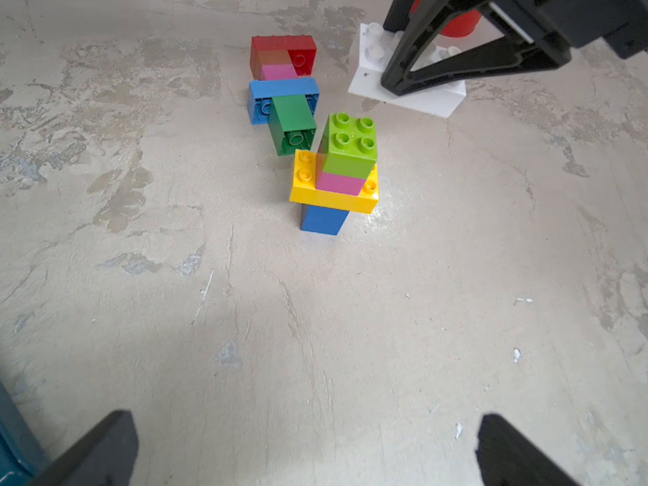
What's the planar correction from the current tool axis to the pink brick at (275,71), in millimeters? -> Left: 33 millimeters; up: 58 millimeters.
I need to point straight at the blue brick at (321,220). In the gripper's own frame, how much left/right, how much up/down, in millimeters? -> Right: 8 millimeters; down: 36 millimeters.
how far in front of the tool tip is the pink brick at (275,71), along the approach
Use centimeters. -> Approx. 29.7 centimeters.
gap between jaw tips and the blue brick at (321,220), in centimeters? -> Approx. 19.7 centimeters.
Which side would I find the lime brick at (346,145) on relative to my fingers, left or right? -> Right.
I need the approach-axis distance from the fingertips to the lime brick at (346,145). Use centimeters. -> Approx. 15.6 centimeters.
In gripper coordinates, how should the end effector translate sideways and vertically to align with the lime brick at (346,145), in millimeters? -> Right: 21 millimeters; up: 31 millimeters.
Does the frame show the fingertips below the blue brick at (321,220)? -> Yes.
